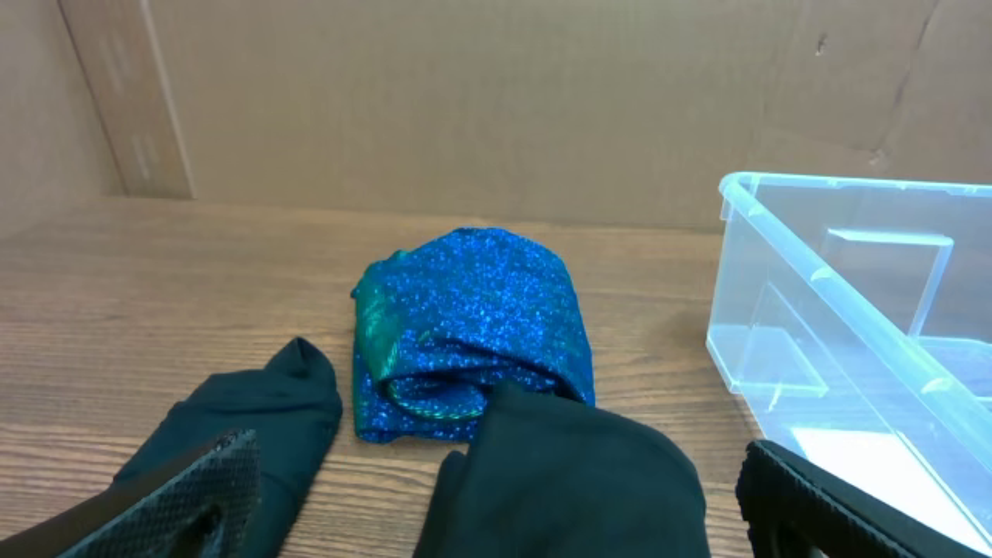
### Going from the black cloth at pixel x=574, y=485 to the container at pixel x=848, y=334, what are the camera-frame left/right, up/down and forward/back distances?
12.7 cm to the right, 6.9 cm up and 0.0 cm forward

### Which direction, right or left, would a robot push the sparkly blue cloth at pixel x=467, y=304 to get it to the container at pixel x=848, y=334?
Right

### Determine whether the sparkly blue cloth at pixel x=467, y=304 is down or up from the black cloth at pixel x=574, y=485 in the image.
Up

